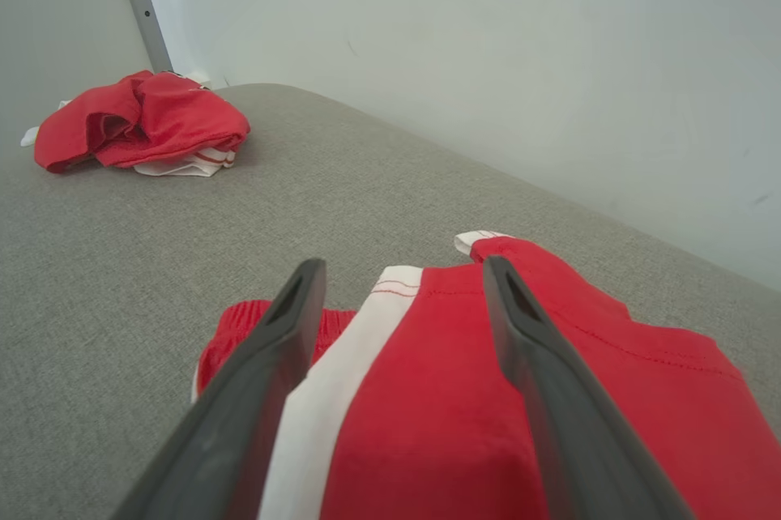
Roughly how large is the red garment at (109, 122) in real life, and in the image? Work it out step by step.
Actual span: about 15.6 cm
Endpoints: (38, 132), (233, 106)
Span in pixels = sqrt((233 - 38)^2 + (132 - 106)^2) = 197 px
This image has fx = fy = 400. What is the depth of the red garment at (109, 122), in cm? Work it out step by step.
Depth = focal length * actual span / span in pixels = 400 * 15.6 / 197 = 31.7 cm
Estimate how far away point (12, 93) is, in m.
0.739
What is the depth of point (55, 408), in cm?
17.5
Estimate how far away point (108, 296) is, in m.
0.220
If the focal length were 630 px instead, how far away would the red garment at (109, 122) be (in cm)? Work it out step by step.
Depth = focal length * actual span / span in pixels = 630 * 15.6 / 197 = 49.9 cm
